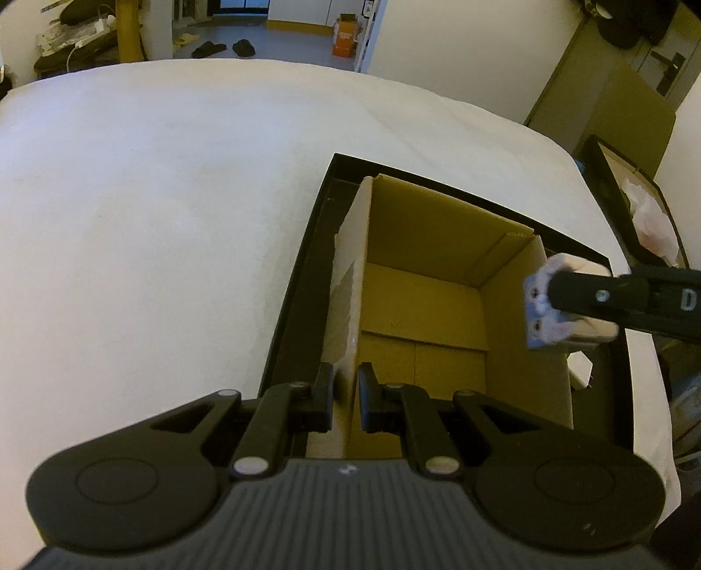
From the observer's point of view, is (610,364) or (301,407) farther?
(610,364)

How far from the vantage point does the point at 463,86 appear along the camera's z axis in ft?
4.268

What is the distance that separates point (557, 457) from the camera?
0.054 meters

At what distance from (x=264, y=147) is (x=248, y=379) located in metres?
0.283

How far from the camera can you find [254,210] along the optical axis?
31.0cm

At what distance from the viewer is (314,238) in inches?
11.79

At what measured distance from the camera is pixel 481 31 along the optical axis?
102.1cm

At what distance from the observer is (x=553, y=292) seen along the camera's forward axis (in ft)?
0.397

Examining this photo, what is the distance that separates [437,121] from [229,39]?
2.060m

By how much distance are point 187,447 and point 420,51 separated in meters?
1.633

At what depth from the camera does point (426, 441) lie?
0.068 meters

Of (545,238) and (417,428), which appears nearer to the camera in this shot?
(417,428)

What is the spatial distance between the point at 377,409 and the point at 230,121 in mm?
432

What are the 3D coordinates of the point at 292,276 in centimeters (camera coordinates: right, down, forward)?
(-4.1, -1.3, 25.3)

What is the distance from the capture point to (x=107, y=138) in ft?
1.090

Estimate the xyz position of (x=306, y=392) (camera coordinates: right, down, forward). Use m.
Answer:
(-0.012, 0.032, 0.102)

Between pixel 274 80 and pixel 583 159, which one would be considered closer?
pixel 274 80

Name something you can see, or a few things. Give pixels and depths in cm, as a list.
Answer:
- cardboard box [351, 281]: 17.4 cm
